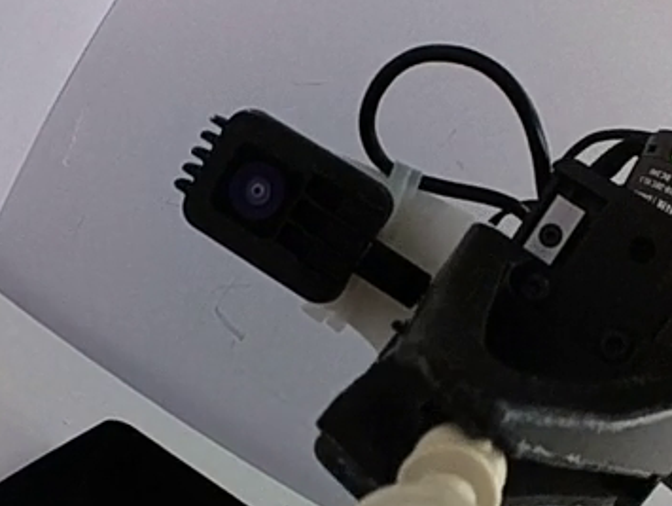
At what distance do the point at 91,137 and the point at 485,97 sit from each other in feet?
1.40

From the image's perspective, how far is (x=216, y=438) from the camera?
2.258ft

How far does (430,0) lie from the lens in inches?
25.04

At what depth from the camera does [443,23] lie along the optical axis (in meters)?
0.64

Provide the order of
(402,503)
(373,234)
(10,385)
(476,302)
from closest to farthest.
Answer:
(402,503) → (476,302) → (373,234) → (10,385)

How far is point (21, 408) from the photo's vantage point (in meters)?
0.50

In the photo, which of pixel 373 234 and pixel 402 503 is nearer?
pixel 402 503

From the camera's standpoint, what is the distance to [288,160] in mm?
169

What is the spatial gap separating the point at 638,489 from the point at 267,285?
0.58 m

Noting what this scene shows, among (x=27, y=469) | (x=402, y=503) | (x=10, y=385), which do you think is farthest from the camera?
(x=10, y=385)

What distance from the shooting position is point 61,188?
0.69m

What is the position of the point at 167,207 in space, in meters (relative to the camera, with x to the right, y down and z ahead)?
(-0.180, -0.050, 0.676)

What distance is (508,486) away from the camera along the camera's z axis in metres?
0.08

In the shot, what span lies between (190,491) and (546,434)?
0.44m

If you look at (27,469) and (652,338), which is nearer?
(652,338)

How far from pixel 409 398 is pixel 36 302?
28.13 inches

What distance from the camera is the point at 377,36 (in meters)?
0.64

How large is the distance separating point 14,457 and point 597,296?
1.490ft

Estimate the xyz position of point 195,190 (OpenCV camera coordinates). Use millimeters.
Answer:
(-37, -17, 169)

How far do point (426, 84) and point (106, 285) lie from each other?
0.41 meters

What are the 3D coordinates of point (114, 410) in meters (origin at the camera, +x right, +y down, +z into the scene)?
(-0.219, 0.151, 0.597)

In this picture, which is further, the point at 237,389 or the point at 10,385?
the point at 237,389

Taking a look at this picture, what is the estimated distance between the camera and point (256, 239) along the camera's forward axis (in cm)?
16.9
